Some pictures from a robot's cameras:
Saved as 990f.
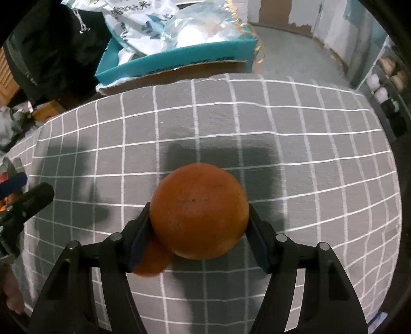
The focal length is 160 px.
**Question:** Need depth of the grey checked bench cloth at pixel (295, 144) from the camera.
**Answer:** 14.4 centimetres.

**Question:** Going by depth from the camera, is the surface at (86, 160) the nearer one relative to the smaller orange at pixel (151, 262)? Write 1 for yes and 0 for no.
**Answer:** 0

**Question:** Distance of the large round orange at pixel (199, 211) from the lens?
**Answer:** 8.1 centimetres.

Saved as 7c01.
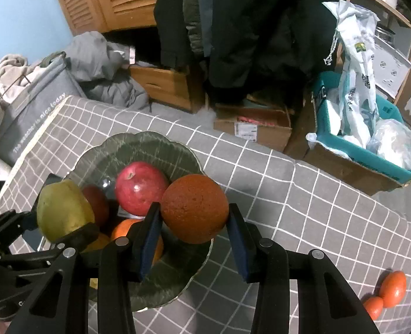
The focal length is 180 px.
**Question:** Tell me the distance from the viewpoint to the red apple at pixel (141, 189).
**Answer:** 19.8 centimetres.

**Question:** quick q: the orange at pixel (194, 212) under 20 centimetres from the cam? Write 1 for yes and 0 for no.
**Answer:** 1

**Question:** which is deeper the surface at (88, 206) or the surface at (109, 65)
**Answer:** The surface at (109, 65).

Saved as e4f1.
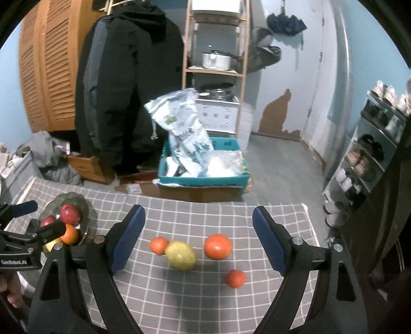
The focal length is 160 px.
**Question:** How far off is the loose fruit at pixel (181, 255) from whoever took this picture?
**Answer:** 29.5 centimetres.

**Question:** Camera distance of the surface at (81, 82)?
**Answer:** 48.9 centimetres.

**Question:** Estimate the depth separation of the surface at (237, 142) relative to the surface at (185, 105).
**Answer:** 12.4 centimetres.

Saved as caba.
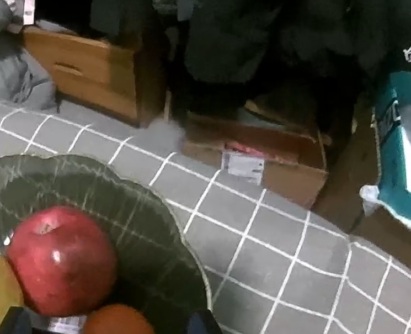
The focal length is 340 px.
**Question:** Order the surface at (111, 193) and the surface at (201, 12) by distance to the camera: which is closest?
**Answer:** The surface at (111, 193).

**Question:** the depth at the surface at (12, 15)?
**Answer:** 62.8 centimetres.

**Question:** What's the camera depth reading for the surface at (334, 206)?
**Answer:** 53.3 centimetres.

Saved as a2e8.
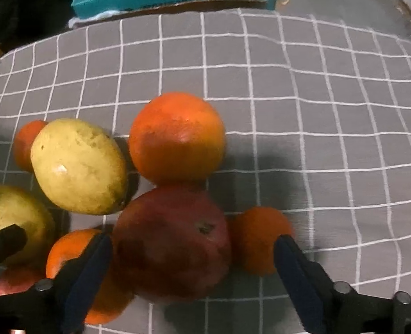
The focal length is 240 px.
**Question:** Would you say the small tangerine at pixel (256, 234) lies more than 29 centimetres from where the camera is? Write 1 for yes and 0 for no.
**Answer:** 0

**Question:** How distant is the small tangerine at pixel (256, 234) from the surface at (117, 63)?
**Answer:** 19.8 centimetres.

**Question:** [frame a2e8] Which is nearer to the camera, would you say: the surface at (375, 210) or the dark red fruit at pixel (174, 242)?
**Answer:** The dark red fruit at pixel (174, 242).

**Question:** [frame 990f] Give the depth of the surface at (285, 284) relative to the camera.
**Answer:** 4.2 centimetres.

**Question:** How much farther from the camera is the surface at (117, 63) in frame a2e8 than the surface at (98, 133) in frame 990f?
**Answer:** 4.7 centimetres.

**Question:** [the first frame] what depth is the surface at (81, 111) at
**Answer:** 16.3 centimetres.

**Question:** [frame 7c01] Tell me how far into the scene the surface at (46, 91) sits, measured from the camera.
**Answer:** 31.8 centimetres.

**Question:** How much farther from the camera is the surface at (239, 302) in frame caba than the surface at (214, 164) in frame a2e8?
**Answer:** 6.4 centimetres.

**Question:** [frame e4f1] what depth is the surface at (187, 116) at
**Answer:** 64.6 centimetres.

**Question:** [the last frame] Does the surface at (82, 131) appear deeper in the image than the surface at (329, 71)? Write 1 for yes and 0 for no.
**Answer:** 0

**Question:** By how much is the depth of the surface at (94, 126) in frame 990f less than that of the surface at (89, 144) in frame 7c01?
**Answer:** 14.6 centimetres.

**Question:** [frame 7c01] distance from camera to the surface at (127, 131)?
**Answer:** 30.2 centimetres.

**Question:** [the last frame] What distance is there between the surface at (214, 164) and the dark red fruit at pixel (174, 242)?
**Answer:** 6.3 centimetres.

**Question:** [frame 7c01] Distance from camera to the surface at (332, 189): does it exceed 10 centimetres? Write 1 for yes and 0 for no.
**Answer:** 1

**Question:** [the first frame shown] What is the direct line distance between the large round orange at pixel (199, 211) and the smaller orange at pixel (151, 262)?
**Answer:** 5.6 centimetres.

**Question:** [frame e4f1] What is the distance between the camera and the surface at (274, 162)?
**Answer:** 128.3 centimetres.

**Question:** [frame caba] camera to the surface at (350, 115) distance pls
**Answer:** 61.3 centimetres.

